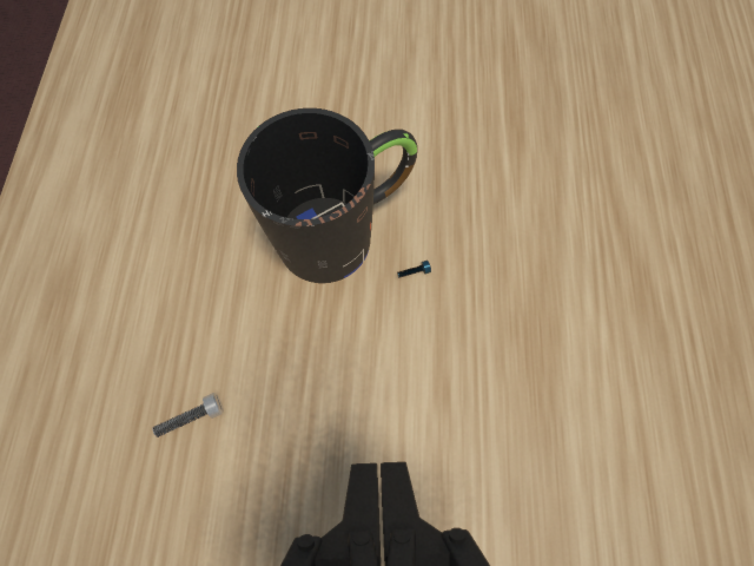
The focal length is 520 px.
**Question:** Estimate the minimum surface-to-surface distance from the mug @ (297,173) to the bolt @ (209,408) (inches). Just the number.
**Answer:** 3.8

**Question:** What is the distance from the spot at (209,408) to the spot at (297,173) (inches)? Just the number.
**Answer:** 6.5

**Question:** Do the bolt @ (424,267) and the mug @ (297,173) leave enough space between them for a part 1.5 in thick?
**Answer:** Nope

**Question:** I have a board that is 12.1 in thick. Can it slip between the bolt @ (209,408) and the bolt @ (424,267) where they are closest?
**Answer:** Nope

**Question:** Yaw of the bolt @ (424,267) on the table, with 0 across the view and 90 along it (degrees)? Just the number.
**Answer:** 17

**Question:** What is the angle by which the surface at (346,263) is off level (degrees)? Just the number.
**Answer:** 87

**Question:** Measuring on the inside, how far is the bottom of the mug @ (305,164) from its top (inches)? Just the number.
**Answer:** 3.6

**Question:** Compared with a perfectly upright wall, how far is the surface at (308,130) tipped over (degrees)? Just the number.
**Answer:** 2

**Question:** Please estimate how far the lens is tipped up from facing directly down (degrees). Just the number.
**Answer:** 21

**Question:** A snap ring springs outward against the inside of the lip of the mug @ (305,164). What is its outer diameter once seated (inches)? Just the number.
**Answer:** 2.8

